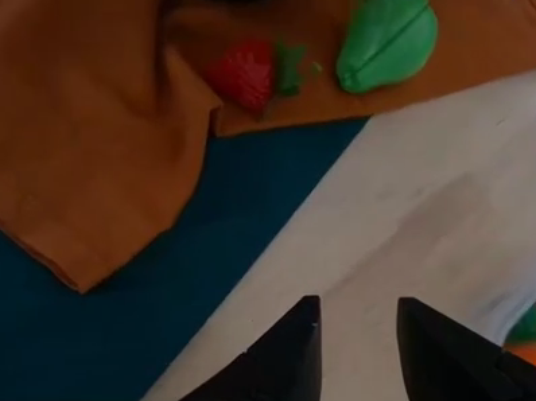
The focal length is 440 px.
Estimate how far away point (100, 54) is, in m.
0.186
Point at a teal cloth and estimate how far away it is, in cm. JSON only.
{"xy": [2, 339], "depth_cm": 16.3}
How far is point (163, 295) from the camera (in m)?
0.191
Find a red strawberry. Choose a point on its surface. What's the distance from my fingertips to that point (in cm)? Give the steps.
Where the fingertips would meet: pixel (361, 321), depth ≈ 11.0 cm
Red strawberry: pixel (241, 74), depth ≈ 20.3 cm
Forward = object depth - fingertip depth = 20.3 - 11.0 = 9.3 cm
Right of the fingertips ≈ -4.7 cm
Down from the fingertips ≈ -9.9 cm
Distance = sqrt(forward^2 + right^2 + down^2) = sqrt(9.3^2 + (-4.7)^2 + (-9.9)^2) = 14.4 cm
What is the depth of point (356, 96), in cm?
25.2
